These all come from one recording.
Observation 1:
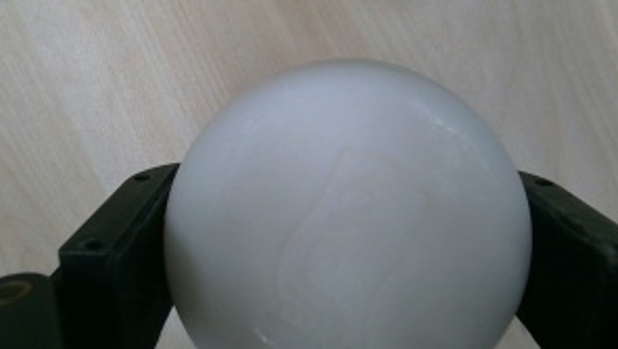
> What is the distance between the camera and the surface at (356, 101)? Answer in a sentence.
Measured from the camera, the surface at (356, 101) is 69 mm away.
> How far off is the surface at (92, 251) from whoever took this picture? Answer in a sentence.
In camera coordinates, the surface at (92, 251) has a depth of 62 mm.
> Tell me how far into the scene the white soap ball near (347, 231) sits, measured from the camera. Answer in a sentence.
The white soap ball near (347, 231) is at a depth of 68 mm.
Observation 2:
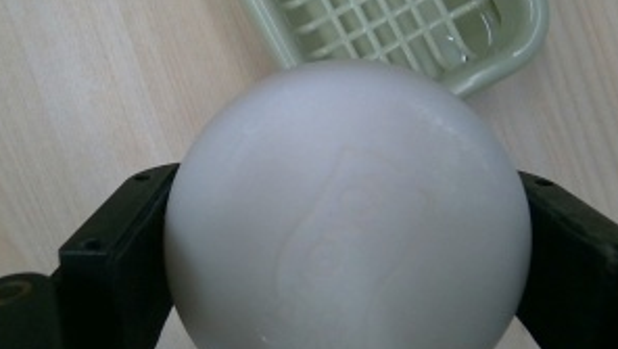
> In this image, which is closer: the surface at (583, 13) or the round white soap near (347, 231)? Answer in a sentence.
Between the surface at (583, 13) and the round white soap near (347, 231), the lens is nearest to the round white soap near (347, 231).
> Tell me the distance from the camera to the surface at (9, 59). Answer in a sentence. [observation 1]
Measured from the camera, the surface at (9, 59) is 152 mm away.
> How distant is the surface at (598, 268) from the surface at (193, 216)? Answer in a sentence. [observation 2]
Going straight from the surface at (193, 216) to the surface at (598, 268) covers 61 mm.
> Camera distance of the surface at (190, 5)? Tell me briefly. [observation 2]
The surface at (190, 5) sits 174 mm from the camera.
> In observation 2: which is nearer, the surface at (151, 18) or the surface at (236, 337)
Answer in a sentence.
Of the surface at (151, 18) and the surface at (236, 337), the camera is closer to the surface at (236, 337).
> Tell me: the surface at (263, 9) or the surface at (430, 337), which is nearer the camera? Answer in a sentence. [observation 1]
Of the surface at (263, 9) and the surface at (430, 337), the one in front from the camera's view is the surface at (430, 337).
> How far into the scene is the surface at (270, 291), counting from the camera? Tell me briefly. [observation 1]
The surface at (270, 291) sits 70 mm from the camera.
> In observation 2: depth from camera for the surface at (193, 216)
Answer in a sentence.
The camera sees the surface at (193, 216) at a depth of 72 mm.
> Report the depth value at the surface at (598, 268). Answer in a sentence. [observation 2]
The distance between the lens and the surface at (598, 268) is 68 mm.
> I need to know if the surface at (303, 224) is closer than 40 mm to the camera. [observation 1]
no
